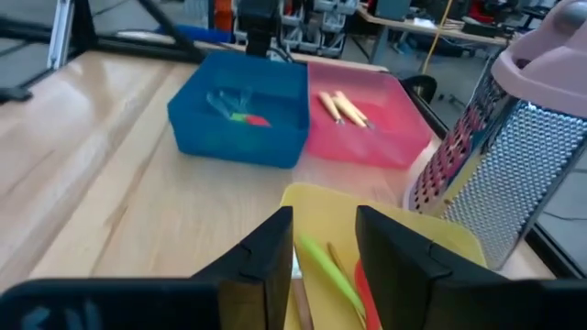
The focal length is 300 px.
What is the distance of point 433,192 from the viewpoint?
0.32 meters

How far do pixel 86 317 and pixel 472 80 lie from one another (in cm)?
383.2

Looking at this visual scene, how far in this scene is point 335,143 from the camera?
431 millimetres

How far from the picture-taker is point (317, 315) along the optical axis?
26.1 cm

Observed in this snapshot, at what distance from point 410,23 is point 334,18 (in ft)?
1.71

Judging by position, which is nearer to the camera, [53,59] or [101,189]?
[101,189]

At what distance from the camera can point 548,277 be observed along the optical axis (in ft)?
1.14

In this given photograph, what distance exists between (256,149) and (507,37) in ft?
8.74

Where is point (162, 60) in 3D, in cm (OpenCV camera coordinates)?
(-29.2, -23.6, 64.7)

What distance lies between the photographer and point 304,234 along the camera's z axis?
315 mm

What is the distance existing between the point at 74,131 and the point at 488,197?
0.50m

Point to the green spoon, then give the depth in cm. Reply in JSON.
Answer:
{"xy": [330, 269], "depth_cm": 28.1}

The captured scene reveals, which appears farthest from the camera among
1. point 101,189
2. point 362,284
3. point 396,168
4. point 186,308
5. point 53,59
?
point 53,59

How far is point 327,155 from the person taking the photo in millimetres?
448

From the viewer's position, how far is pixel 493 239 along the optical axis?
0.29 metres

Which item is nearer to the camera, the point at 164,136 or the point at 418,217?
the point at 418,217

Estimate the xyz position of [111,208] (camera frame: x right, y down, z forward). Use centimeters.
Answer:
(-19.7, 4.3, 31.5)

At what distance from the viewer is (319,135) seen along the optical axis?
42.1 cm
